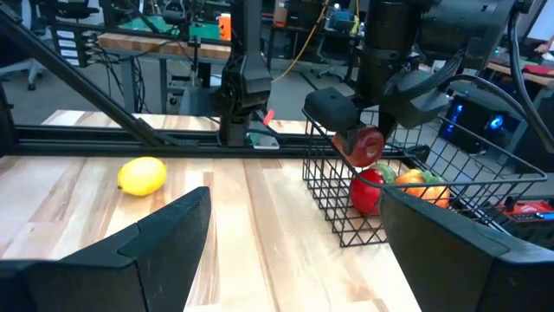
The camera's distance to the lemon at [143, 173] comes out to 38.2 centimeters.
The left/right displacement of the lemon at [143, 173] relative to the tool tip is 19.2 centimeters to the left.
